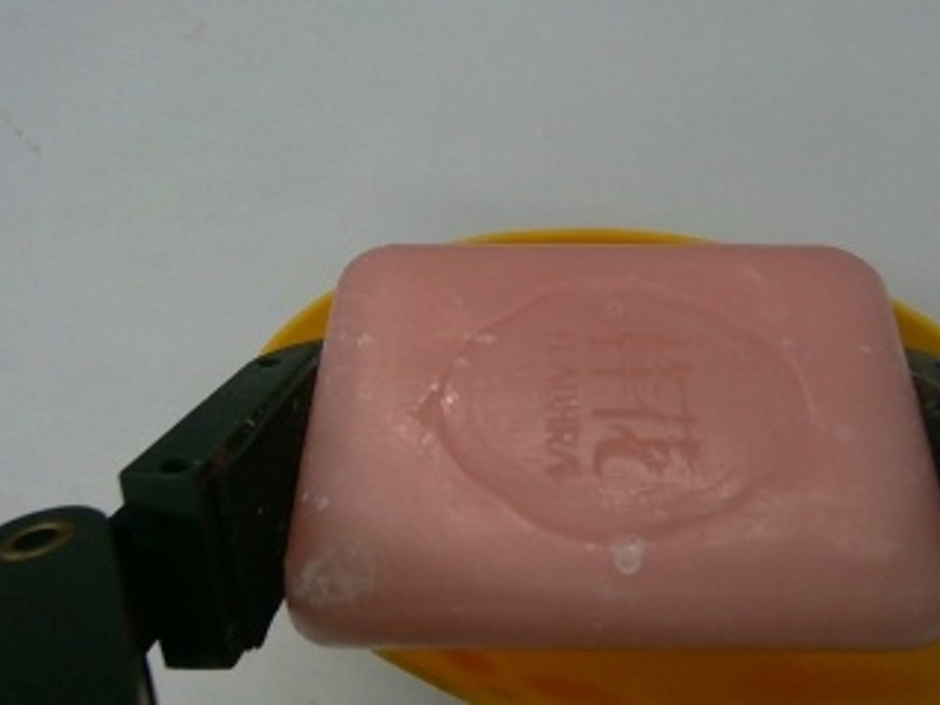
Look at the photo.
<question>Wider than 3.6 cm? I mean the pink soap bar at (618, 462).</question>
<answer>yes</answer>
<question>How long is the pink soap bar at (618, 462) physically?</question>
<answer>7.3 cm</answer>
